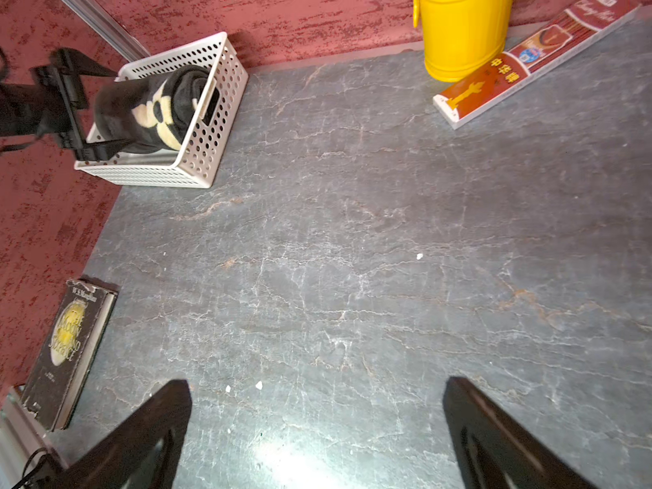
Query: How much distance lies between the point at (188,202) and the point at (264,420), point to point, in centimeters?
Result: Around 37.0 cm
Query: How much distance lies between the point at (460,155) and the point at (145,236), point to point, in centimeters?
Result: Around 55.5 cm
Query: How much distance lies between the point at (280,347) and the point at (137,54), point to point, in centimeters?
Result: Around 71.1 cm
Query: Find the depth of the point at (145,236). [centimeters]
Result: Around 52.3 cm
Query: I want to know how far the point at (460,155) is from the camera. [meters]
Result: Around 0.327 m
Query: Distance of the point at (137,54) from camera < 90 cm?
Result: Yes
